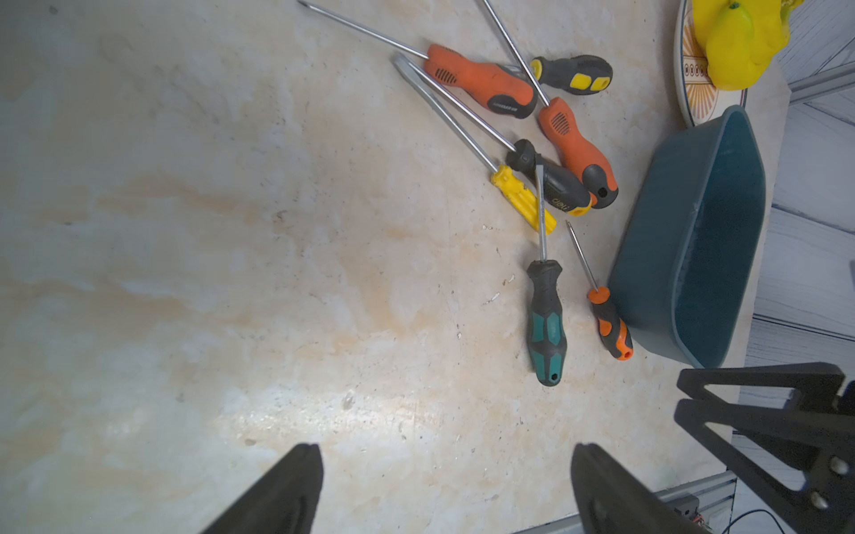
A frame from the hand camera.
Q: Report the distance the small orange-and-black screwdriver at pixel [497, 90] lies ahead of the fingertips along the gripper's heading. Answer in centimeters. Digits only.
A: 17.1
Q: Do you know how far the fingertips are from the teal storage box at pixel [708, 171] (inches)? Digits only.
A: 13.1
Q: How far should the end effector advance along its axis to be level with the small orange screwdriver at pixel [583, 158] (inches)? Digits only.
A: 7.9
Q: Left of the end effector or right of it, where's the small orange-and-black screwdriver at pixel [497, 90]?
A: right
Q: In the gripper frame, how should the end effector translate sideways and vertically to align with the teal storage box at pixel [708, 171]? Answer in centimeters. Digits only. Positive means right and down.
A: (+24.5, -4.9)
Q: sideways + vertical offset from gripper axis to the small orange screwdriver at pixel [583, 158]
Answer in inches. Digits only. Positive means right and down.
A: (+4.8, -2.4)
